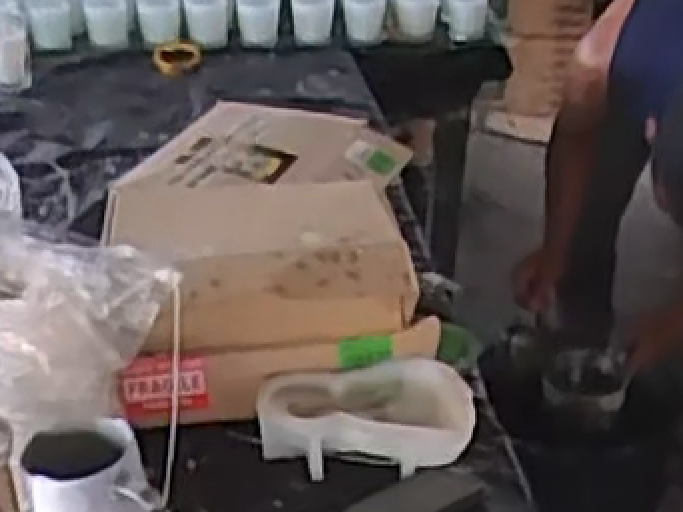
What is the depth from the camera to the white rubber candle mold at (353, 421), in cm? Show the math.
Opposite edges: (260, 436), (476, 407)
Physical size parallel to the image plane: about 18.9 cm
Size in the image = sqrt((476 - 260)^2 + (436 - 407)^2) = 218 px
Focal length: about 1240 px
Distance = focal length * physical size / size in the image = 1240 * 18.9 / 218 = 107.5 cm
